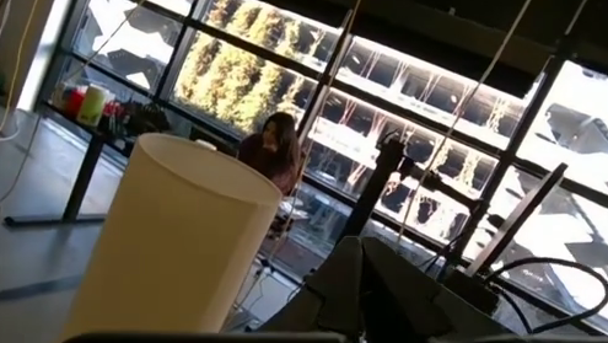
[INFO] farther item, the spot at x=124, y=289 vs the spot at x=264, y=12: the spot at x=264, y=12
[INFO] the spot at x=334, y=201 z-depth: 343 cm
[INFO] d(the spot at x=93, y=74, the spot at x=124, y=289): 463 cm
[INFO] camera depth of the spot at x=168, y=132: 264 cm
[INFO] 3D distance between the spot at x=264, y=12 and the spot at x=334, y=201: 182 cm
